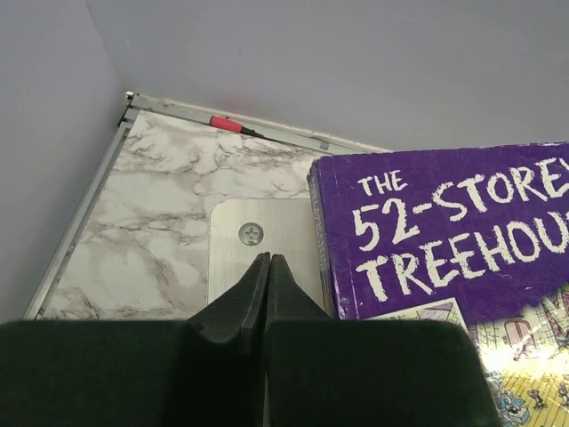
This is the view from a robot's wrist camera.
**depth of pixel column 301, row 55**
~48.7 cm

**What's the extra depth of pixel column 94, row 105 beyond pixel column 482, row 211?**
~40.4 cm

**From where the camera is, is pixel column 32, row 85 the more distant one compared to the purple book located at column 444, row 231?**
yes

